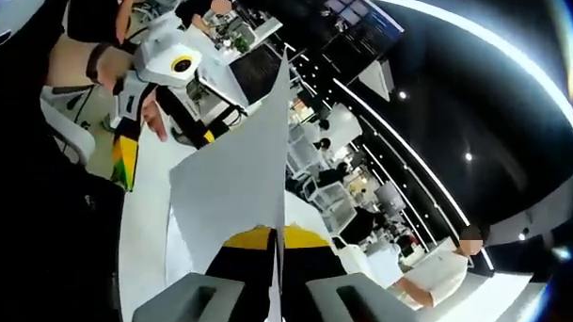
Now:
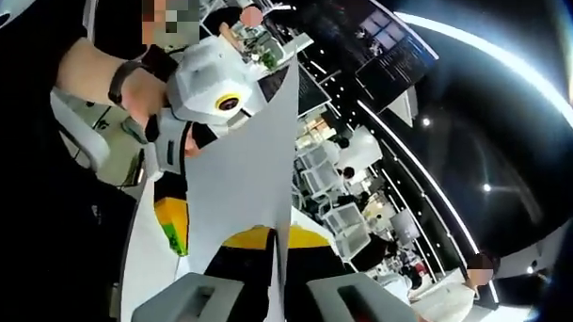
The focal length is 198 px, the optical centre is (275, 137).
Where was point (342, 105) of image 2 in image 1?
[318, 85]
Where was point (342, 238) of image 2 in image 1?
[329, 214]
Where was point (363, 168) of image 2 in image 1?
[344, 144]
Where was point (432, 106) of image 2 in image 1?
[407, 80]
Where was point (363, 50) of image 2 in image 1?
[329, 27]
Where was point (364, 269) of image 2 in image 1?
[354, 243]
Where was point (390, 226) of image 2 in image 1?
[376, 199]
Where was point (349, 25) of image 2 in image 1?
[314, 5]
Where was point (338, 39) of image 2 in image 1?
[305, 18]
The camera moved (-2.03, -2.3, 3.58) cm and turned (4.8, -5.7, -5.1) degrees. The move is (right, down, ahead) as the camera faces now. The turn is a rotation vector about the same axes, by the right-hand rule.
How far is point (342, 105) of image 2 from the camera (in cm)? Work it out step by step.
Match in image 1: (318, 85)
Lens distortion: small
With the camera's turn undone = (318, 85) rotated by (-4.8, 5.7, 5.1) degrees = (342, 106)
Disparity in y = 106 − 105 = 1 px, too small to triangulate
Depth by eye ≈ 560.7 cm
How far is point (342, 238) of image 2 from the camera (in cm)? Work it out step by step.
Match in image 1: (329, 214)
Lens distortion: too large to triangulate
Depth by eye ≈ 227.3 cm
